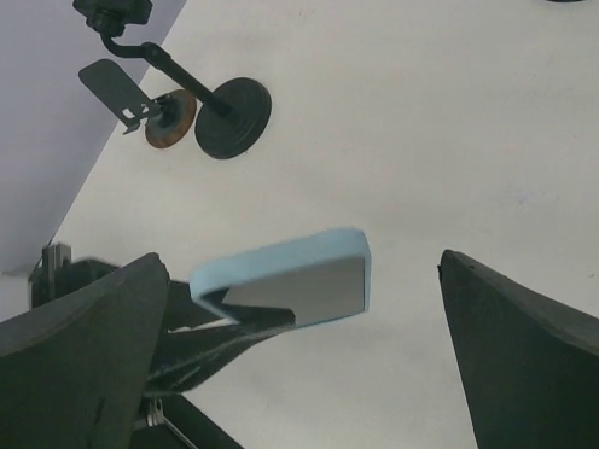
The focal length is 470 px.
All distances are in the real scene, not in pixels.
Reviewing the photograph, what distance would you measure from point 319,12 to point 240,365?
0.44m

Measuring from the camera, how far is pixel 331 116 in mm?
525

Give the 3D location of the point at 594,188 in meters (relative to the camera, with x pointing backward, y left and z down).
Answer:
(-0.362, -0.232, -0.028)

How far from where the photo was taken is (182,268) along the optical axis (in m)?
0.56

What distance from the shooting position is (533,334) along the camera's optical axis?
0.09 meters

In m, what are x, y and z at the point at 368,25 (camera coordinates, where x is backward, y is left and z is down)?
(-0.542, -0.082, -0.233)

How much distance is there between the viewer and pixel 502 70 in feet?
1.43

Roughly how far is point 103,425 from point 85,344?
0.02m

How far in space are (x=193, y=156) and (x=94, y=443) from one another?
1.794ft

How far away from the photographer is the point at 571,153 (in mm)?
379

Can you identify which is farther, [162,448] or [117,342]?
[162,448]

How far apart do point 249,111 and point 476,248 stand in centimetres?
31.5

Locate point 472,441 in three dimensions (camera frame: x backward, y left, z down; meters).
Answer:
(-0.349, -0.128, 0.160)

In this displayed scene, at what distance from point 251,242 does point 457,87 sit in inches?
10.51

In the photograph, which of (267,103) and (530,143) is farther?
(267,103)

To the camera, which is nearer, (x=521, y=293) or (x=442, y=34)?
(x=521, y=293)

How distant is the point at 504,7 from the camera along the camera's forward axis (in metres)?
0.46

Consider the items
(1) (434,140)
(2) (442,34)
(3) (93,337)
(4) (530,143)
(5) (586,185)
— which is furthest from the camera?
(2) (442,34)

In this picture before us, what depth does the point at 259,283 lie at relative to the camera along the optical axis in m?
0.18

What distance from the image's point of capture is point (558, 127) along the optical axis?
392 millimetres

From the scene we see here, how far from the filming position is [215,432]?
463 mm

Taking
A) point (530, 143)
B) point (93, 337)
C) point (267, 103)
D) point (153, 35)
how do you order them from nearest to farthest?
point (93, 337) < point (530, 143) < point (267, 103) < point (153, 35)

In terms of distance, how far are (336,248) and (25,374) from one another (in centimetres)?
11.4
